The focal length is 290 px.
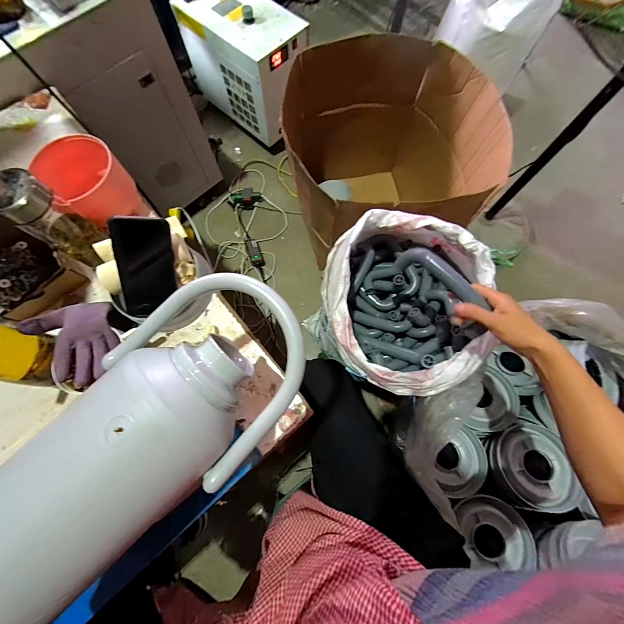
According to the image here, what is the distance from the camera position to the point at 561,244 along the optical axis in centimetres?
143.5

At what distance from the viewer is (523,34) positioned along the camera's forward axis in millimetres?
1141

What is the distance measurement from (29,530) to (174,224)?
1.410 feet

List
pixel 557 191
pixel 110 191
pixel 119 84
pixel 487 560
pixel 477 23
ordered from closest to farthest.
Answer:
1. pixel 110 191
2. pixel 487 560
3. pixel 119 84
4. pixel 477 23
5. pixel 557 191

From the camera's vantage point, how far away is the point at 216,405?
0.992 feet

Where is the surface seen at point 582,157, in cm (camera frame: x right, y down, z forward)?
(125.0, -71.4, 134.6)

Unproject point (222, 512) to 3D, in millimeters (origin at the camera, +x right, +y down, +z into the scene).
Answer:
(-317, 707, 1010)

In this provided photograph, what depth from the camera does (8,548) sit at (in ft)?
0.852

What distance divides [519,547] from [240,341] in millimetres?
717

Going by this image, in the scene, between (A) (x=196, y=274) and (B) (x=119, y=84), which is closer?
(A) (x=196, y=274)

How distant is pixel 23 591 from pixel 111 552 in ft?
0.210

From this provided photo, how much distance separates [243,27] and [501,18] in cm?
96.4

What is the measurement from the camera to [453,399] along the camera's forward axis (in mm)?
621

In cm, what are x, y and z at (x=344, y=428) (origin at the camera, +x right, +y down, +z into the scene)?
(6.4, 23.5, 57.6)

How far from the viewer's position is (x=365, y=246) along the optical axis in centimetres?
76.8

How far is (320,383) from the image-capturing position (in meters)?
0.623

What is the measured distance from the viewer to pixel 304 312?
1.250 m

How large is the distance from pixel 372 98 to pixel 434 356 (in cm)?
104.4

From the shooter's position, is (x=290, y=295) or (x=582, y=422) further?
(x=290, y=295)

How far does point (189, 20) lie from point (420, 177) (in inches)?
43.94

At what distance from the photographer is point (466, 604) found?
0.860 ft

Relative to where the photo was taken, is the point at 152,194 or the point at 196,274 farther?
the point at 152,194

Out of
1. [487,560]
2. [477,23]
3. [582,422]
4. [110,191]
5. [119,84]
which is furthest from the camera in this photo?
[477,23]
